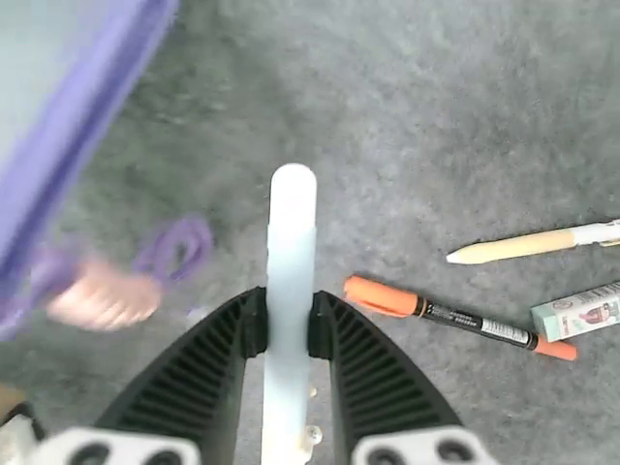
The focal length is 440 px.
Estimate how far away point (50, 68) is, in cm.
23.0
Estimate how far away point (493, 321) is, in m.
0.255
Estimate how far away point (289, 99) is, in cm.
23.4
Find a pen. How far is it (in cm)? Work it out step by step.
Location: (292, 223)
Opposite edges: (268, 313), (308, 315)
Apparent size = √((308 − 268)² + (315 − 313)²) = 40 px
Real size ≈ 1.2 cm
Distance = focal length × real size ÷ apparent size = 440 × 1.2 ÷ 40 = 13.2 cm
